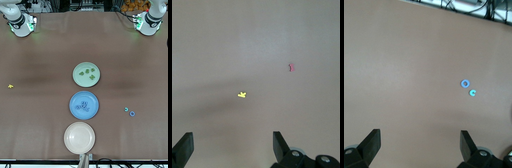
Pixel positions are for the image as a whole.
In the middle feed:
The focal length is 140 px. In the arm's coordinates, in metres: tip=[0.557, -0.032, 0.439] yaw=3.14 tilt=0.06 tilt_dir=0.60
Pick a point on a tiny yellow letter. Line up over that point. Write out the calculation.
Tiny yellow letter: at (241, 94)
Where the gripper would land: (243, 83)
Error right in the image ~ -0.009 m
Error up in the image ~ -0.051 m
Image right, in the arm's axes = (cos(yaw), sin(yaw)) = (cos(3.14), sin(3.14)) = (-1.000, 0.002)
Image up, in the arm's axes = (-sin(yaw), cos(yaw)) = (-0.002, -1.000)
Move = error right * image right + error up * image up = -0.009 * (-1.000, 0.002) + (-0.051) * (-0.002, -1.000) = (0.009, 0.051) m
Goal = tip + move = (0.557, -0.032) + (0.009, 0.051) = (0.566, 0.019) m
Length of the move = sqrt(0.009**2 + 0.051**2) = 0.052 m
Lined up already (within 0.02 m)? 0.052 >= 0.02, so no
